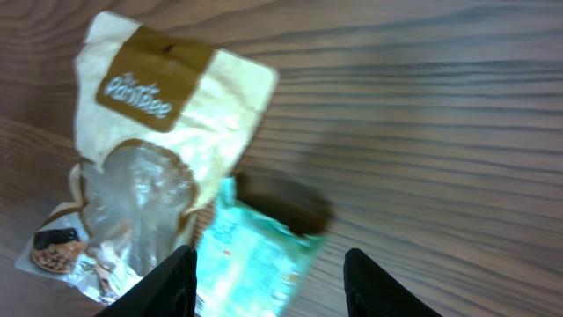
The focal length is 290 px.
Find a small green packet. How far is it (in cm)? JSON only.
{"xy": [255, 258], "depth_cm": 17.6}
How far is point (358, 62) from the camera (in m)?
0.158
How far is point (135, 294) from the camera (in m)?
0.063
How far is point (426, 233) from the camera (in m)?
0.162
